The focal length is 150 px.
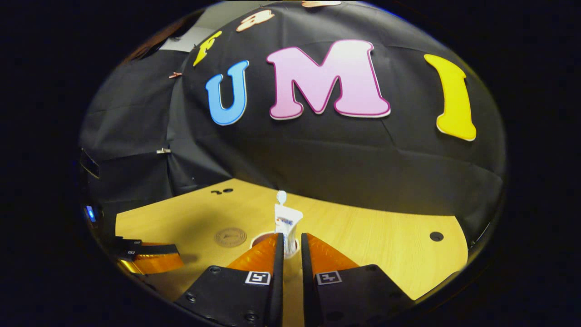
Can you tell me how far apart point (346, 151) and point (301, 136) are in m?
0.145

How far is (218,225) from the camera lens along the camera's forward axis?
1.228 feet

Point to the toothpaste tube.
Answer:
[287,221]

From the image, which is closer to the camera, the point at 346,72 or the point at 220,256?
the point at 220,256

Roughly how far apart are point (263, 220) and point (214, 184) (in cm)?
58.7

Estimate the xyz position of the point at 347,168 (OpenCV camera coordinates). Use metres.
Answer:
(0.167, 0.003, 0.403)

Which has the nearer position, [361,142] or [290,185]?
[361,142]

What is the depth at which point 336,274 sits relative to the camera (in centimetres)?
6.2

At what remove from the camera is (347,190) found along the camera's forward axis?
437mm

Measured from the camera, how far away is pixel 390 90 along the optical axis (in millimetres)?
253

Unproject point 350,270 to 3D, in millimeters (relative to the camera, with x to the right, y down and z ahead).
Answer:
(37, 73, 64)

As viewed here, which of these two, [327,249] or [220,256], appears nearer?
[327,249]

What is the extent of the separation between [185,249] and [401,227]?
57.5 cm

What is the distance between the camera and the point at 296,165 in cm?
50.5

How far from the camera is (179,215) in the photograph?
1.291 feet

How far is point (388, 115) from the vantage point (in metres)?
0.283

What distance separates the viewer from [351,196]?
0.438 m

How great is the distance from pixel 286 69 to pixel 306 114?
0.621 ft
